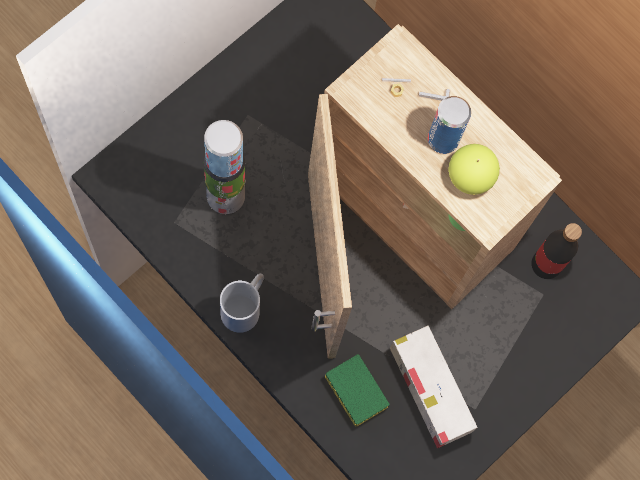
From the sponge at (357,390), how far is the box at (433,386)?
Best guess: 14 cm.
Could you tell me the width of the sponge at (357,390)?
I'd estimate 7 cm.
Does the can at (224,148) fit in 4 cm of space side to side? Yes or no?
no
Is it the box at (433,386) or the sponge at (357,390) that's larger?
Larger one: the box.
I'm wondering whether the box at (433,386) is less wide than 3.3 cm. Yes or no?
no
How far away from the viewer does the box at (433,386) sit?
About 263 cm.
